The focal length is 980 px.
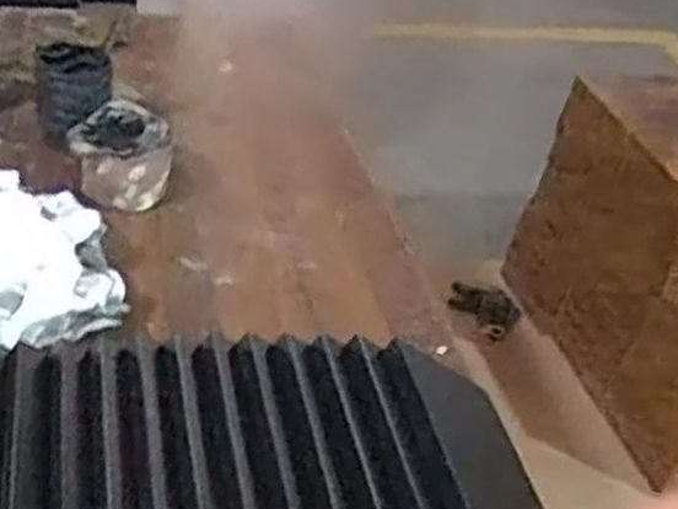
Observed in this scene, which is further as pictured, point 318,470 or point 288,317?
point 288,317

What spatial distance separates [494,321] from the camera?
74.54 inches

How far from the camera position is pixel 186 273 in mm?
712

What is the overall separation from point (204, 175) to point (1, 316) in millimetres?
262

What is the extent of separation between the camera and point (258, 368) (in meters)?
0.569

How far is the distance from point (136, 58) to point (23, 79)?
4.53 inches

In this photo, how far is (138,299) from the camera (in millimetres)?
679

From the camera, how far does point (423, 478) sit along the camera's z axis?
0.534 m

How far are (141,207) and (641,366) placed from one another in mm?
1062

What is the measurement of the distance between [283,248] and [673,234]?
2.998 feet

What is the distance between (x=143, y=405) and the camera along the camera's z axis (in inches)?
20.69

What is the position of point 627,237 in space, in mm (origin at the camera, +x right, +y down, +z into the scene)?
(416, -18, 1560)

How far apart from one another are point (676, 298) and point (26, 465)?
1228 millimetres

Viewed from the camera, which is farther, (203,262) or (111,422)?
(203,262)

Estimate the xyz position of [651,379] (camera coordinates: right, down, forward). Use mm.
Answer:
(474, 199, 1610)

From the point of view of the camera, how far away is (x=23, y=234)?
0.650 m

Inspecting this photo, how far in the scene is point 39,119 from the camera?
0.839 metres

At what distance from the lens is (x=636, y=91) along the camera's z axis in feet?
5.591

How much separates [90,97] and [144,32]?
253mm

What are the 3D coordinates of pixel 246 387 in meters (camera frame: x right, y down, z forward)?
(-0.053, 0.076, 0.551)
